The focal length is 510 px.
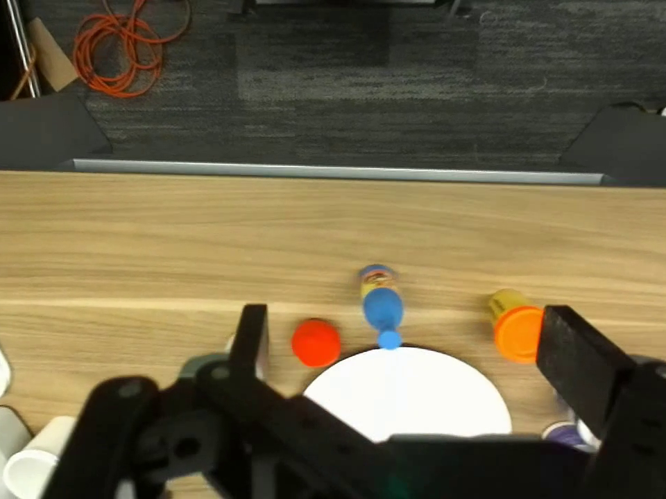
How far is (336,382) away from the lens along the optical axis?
491 mm

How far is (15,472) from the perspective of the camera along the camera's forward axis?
474mm

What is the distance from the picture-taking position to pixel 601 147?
49.17 inches

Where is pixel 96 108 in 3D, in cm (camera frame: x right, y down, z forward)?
(-64.0, -38.2, 135.2)

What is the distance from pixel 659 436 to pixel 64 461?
10.2cm

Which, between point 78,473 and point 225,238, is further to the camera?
point 225,238

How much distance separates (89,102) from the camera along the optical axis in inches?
53.01

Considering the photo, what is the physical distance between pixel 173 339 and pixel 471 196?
311mm

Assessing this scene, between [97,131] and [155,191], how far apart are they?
1.010 meters

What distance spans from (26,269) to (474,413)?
460 millimetres

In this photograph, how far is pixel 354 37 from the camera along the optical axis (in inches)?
51.13

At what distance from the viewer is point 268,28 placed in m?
1.293

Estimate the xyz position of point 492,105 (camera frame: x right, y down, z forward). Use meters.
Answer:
(0.414, -0.374, 1.346)

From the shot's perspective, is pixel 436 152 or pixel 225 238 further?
pixel 436 152

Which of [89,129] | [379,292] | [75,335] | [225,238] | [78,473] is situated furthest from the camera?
[89,129]

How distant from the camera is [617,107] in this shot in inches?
53.35

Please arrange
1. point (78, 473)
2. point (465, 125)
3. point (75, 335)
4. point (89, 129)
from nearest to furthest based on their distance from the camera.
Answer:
point (78, 473)
point (75, 335)
point (89, 129)
point (465, 125)

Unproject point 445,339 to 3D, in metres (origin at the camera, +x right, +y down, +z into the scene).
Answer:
(0.107, 0.087, 0.495)

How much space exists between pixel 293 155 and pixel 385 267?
3.181 ft

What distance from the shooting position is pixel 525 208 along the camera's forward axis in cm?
45.1

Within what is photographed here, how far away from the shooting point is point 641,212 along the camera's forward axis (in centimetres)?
45.3

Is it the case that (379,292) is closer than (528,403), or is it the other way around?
(379,292)

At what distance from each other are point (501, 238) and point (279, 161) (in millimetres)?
1003
